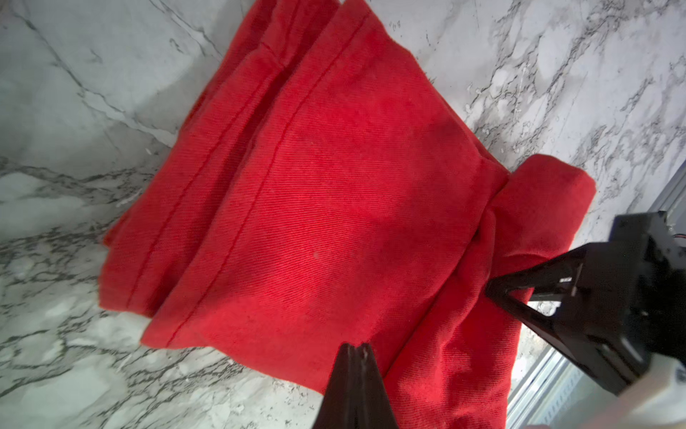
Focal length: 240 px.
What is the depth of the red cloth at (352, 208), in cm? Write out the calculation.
True size ≈ 22.0 cm
Edges: (286, 379), (412, 56)
Apparent size = √((412 − 286)² + (379 − 56)²) = 347 px
Depth = focal length × true size ÷ apparent size = 240 × 22.0 ÷ 347 = 15.2 cm
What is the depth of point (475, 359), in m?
0.169
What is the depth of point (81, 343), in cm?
12.7
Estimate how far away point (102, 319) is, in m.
0.129
